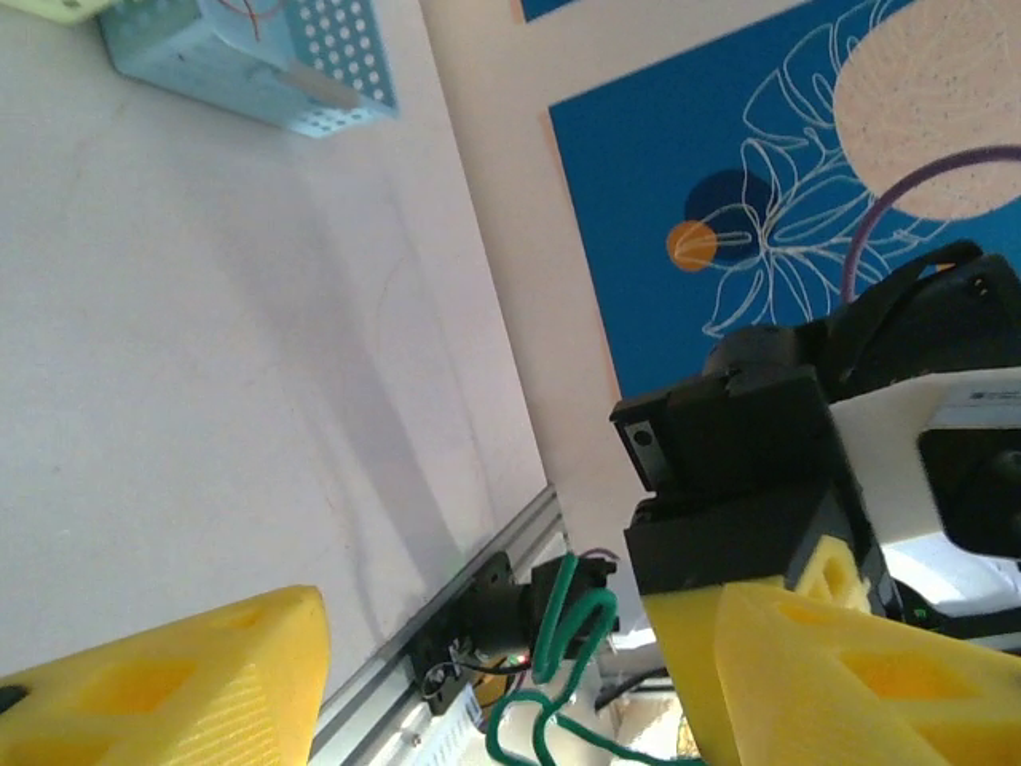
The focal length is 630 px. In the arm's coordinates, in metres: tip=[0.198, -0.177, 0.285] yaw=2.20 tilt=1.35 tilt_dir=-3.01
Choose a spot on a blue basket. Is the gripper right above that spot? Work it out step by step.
Blue basket: at (295, 64)
Spot straight below the gripper: left of the image
Gap right in the image ≈ 0.048 m
Gap up in the image ≈ 0.368 m
Image right, in the arm's axes = (cos(yaw), sin(yaw)) = (cos(2.20), sin(2.20)) = (-0.589, 0.808)
Image up, in the arm's axes = (-sin(yaw), cos(yaw)) = (-0.808, -0.589)
Move = gap right * image right + gap up * image up = 0.048 * (-0.589, 0.808) + 0.368 * (-0.808, -0.589) = (-0.326, -0.178) m
New position = tip + move = (0.198, -0.177) + (-0.326, -0.178) = (-0.128, -0.355) m
Distance to move = sqrt((-0.326)^2 + (-0.178)^2) = 0.371 m
Lined up (within 0.02 m)? 0.371 >= 0.02, so no
